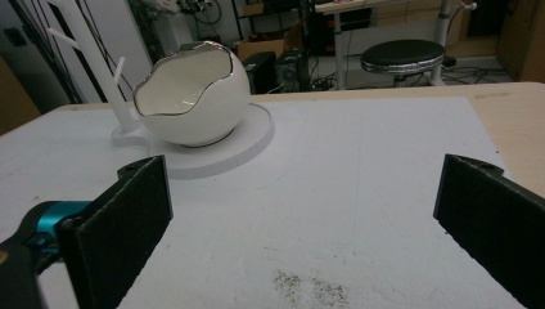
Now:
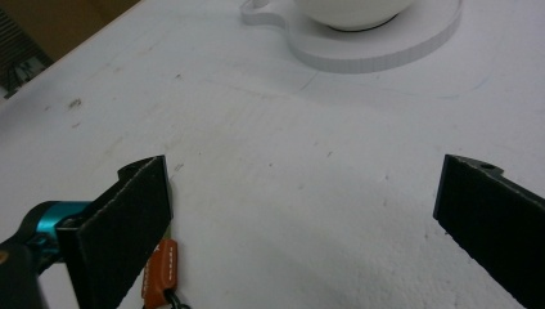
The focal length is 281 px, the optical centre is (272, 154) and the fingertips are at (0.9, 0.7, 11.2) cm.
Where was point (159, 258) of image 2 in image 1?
out of view
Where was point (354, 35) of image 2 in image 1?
[200, 149]
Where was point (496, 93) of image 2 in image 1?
[290, 181]
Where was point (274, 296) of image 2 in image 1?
out of view
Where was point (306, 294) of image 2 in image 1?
out of view
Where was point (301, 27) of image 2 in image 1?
[160, 147]
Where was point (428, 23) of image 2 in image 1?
[253, 135]
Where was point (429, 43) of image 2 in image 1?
[251, 150]
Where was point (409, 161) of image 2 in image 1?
[229, 240]
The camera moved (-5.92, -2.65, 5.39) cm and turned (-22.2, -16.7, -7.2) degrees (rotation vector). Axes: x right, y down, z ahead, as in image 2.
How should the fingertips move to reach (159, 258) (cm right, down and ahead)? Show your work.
Same point in image 1: out of view, so can't triangulate
Estimated depth ≈ 17.8 cm
Right of the camera = (x − centre x) × depth / focal length = (159 − 272) × 17.8 / 281 = -7.2 cm
Down from the camera = (y − centre y) × depth / focal length = (258 − 154) × 17.8 / 281 = 6.6 cm
From the fingertips = (right, down, depth) − fingertips = (-7.2, 6.6, 17.8) − (0.9, 0.7, 11.2) = (-8.1, 5.9, 6.6) cm
Between the fingers? no
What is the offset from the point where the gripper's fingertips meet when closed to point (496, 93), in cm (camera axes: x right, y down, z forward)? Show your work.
Same point in image 1: (290, 181)
Lens distortion: small
With the camera's turn undone = (290, 181) rotated by (22.2, 16.7, 7.2) degrees = (383, 75)
Shift in x = 383 − 496 = -113 px
Pixels from centre = 383 − 272 = 111 px
Depth = (focal length × move right − pixels from centre × move ahead) / shift = (281 × (-5.92) − 111 × 5.39) / (-113) = (-1663.52 − 598.29) / (-113) = -2261.81 / (-113) = 20.0 cm
Right of the camera ≈ 16.2 cm
Down from the camera ≈ -4.4 cm
From the fingertips = (right, down, depth) − fingertips = (16.2, -4.4, 20.0) − (0.9, 0.7, 11.2) = (15.3, -5.1, 8.8) cm
Between the fingers? no
